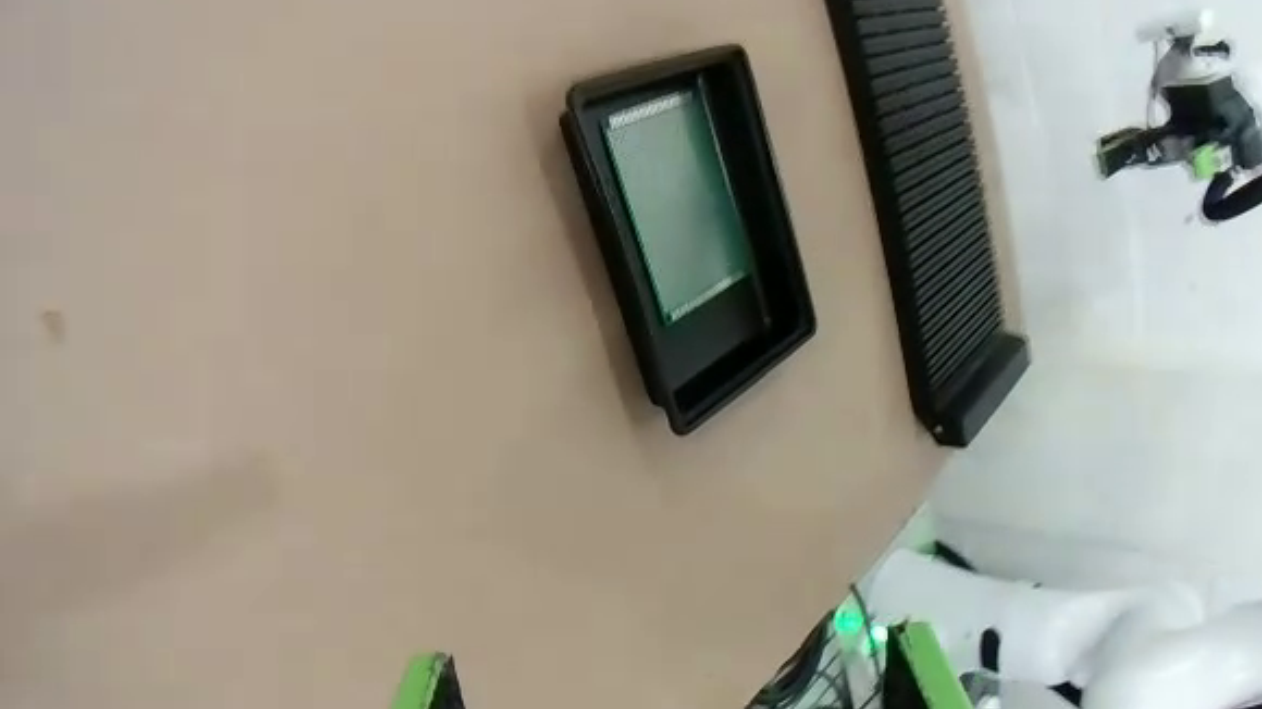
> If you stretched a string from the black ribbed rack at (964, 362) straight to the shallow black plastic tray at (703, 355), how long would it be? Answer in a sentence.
The direct distance between the black ribbed rack at (964, 362) and the shallow black plastic tray at (703, 355) works out to 13.0 inches.
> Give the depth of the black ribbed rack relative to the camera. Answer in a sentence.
From where the picture was taken, the black ribbed rack is about 27.0 inches away.
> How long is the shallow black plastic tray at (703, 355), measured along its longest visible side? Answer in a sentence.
The estimate for the length of the shallow black plastic tray at (703, 355) is 7.3 inches.
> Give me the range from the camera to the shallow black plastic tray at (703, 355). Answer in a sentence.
Measured from the camera, the shallow black plastic tray at (703, 355) is 18.0 inches away.
